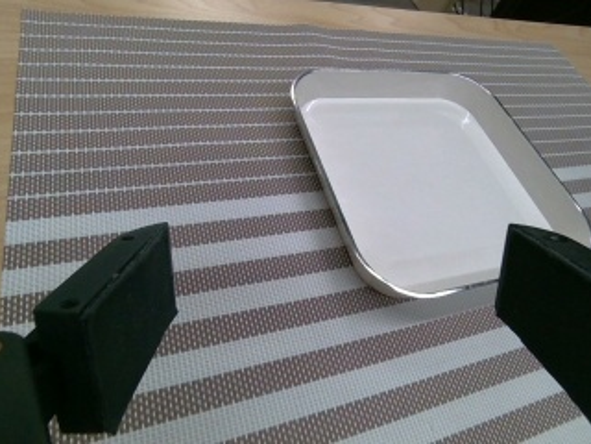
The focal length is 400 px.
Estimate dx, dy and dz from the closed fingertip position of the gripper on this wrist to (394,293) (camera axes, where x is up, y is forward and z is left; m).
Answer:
(-0.023, 0.061, -0.032)

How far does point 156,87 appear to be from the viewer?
8.91 inches

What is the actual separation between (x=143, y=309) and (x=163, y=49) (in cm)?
21.3

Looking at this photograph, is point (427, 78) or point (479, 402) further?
point (427, 78)

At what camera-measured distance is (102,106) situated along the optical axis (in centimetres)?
21.0

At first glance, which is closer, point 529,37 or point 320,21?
point 320,21

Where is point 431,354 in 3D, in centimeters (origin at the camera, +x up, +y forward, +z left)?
(-5.9, 17.7, -6.1)

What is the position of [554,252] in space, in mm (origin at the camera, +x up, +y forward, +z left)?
(-6, 79, -52)

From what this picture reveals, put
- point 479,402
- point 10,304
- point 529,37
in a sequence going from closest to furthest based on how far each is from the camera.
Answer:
1. point 10,304
2. point 479,402
3. point 529,37

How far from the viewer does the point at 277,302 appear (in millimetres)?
174

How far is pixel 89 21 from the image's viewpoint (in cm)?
24.5

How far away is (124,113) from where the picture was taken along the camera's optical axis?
0.211 metres

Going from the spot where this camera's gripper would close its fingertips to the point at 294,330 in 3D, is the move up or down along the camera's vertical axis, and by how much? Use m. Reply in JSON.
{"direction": "down", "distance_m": 0.038}

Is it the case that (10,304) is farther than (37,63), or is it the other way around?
(37,63)

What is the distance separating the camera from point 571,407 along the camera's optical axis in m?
0.180

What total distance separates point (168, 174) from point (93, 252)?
5.1 centimetres

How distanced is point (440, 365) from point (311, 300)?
64 mm

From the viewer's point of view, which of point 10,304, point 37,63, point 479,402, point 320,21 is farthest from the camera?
point 320,21

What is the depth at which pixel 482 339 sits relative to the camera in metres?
0.188

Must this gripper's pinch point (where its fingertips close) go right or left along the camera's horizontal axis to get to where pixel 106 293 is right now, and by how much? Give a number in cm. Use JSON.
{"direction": "left", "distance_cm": 4.3}

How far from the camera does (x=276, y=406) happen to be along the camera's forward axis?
15.1 centimetres

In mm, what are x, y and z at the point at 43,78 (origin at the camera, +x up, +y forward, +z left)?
(75, 211, 132)

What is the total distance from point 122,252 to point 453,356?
15.5cm

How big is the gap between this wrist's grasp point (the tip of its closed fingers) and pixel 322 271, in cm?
7.6

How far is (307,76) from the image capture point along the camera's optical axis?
0.237m

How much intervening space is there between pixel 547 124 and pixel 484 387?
22.7 centimetres

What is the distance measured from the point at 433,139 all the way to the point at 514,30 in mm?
222
